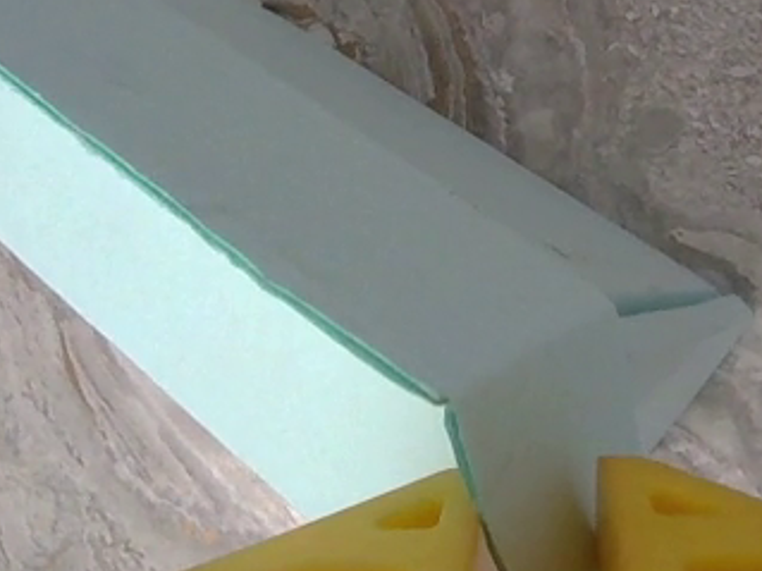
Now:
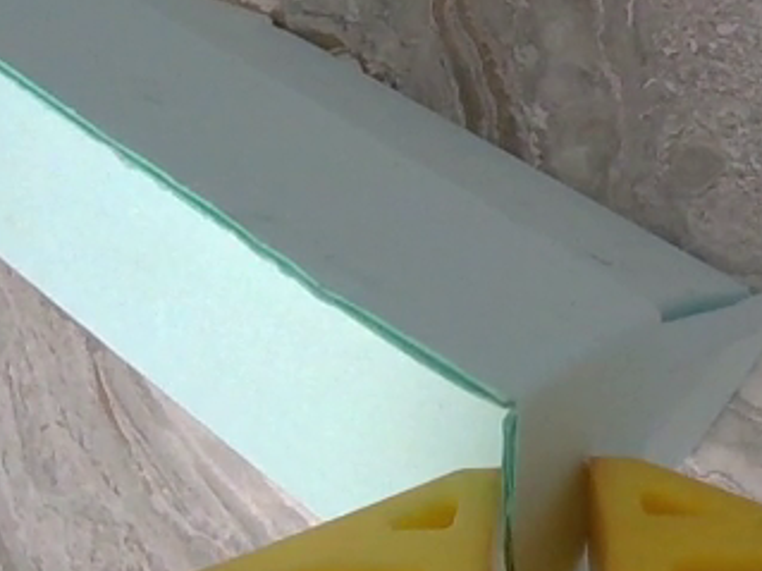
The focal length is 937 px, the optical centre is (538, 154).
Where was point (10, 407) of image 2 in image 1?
out of view
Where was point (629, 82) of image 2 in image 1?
[593, 46]
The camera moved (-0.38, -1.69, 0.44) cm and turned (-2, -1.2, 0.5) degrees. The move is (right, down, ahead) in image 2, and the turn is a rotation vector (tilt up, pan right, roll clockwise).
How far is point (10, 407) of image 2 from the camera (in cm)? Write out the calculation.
Match in image 1: out of view, so can't triangulate
Depth by eye ~ 27.7 cm
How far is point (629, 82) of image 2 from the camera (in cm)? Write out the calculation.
Match in image 1: (593, 46)
Lens distortion: small
Without the rotation = (593, 46) rotated by (2, 1.2, -0.5) degrees = (612, 12)
Shift in y = 12 - 82 = -70 px
Pixels from centre = 12 - 154 = -142 px
Depth = (focal length * move down - pixels from centre * move ahead) / shift = (937 * (-1.69) - (-142) * 0.44) / (-70) = (-1583.53 - (-62.48)) / (-70) = -1521.05 / (-70) = 21.7 cm
